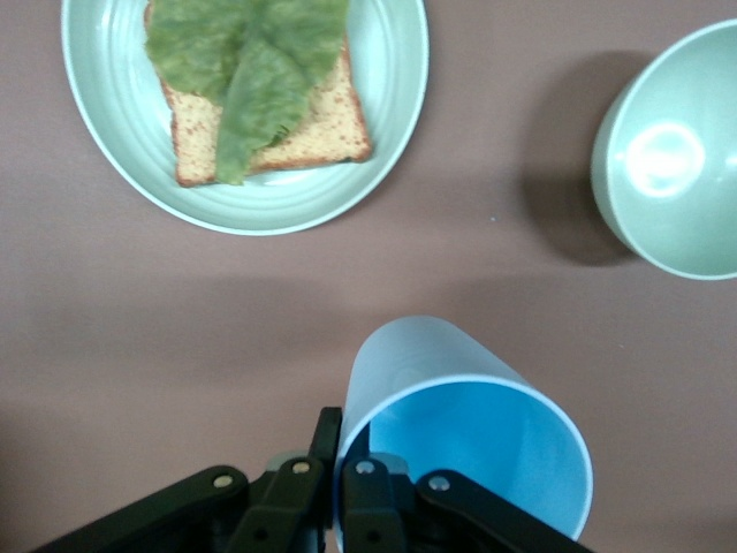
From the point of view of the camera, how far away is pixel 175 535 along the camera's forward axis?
0.310ft

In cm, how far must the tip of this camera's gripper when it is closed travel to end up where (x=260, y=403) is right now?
17.0

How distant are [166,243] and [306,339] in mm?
112

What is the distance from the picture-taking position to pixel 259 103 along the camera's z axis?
23.4 centimetres

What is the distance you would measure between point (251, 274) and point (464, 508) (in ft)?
0.747

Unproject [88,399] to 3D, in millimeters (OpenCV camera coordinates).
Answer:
(-200, 83, 311)

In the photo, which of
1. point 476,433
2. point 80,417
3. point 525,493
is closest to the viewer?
point 525,493

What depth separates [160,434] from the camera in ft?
1.049

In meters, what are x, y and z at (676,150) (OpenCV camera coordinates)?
(0.192, -0.083, 0.279)

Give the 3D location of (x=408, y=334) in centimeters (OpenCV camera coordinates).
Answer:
(1.5, 2.2, 18.6)

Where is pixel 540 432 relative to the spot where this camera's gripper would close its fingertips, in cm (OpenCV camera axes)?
(7.3, -0.6, 0.2)

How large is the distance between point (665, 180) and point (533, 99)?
0.325ft

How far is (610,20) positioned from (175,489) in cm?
32.8

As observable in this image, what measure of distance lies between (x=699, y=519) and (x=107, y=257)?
1.594ft

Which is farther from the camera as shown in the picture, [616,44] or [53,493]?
[53,493]

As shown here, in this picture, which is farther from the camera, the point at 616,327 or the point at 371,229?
the point at 616,327

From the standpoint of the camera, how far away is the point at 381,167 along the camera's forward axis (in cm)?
26.1

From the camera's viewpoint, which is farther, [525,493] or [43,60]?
[43,60]

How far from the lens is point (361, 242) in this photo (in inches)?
11.59

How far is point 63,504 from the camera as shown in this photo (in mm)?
329

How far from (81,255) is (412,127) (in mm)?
227

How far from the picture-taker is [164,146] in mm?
266

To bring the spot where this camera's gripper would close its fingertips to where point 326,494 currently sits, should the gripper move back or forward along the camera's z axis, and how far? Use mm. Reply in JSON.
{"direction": "back", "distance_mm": 43}

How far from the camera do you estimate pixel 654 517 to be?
0.353 metres

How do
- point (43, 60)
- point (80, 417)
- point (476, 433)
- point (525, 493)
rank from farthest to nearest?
1. point (80, 417)
2. point (43, 60)
3. point (476, 433)
4. point (525, 493)

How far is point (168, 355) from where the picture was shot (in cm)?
30.7

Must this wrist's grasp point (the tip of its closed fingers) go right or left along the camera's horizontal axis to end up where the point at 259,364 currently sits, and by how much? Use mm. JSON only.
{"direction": "left", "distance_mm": 68}
